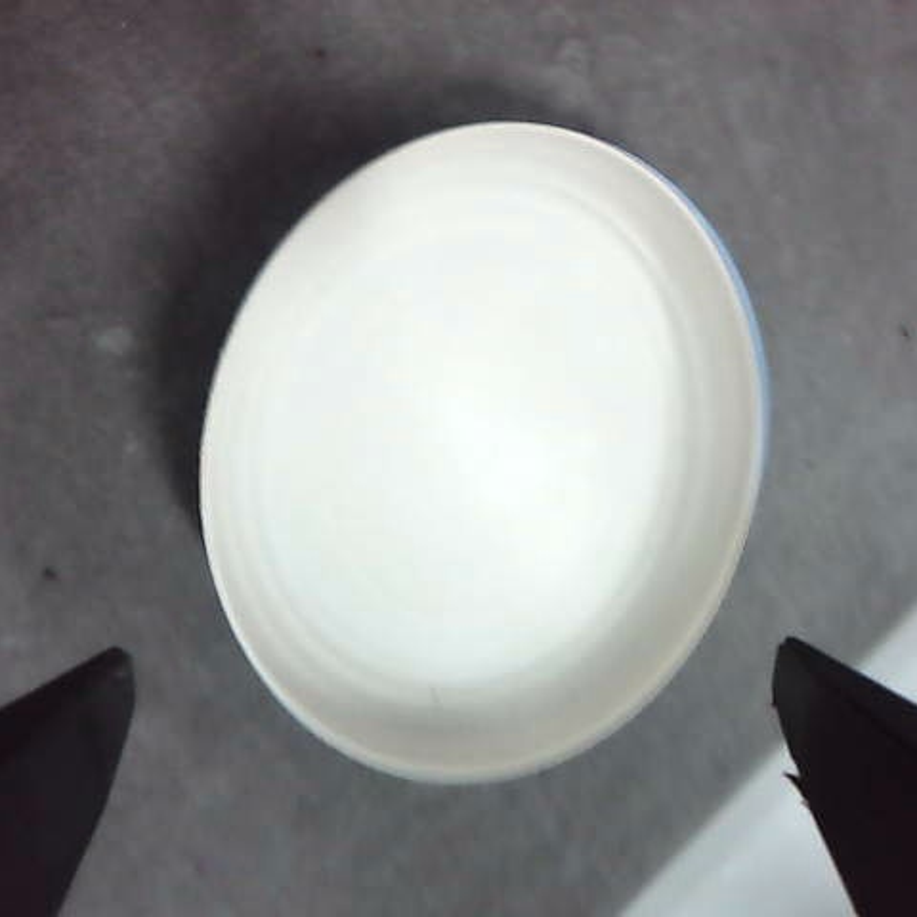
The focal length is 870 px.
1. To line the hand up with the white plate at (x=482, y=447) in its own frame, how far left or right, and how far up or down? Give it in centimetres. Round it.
1cm right; 3cm down.
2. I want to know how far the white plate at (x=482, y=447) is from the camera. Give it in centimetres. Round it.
29cm.
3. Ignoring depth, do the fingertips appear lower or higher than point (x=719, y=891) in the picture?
Higher.
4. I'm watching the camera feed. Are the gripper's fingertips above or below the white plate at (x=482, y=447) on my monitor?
Below.
